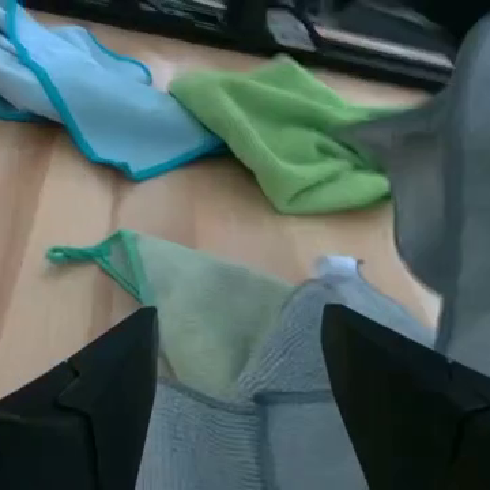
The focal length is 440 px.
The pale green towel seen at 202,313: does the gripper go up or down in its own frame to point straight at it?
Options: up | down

down

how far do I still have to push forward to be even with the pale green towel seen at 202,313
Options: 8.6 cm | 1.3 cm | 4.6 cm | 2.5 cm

8.6 cm

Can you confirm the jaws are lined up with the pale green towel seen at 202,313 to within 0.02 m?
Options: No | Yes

No

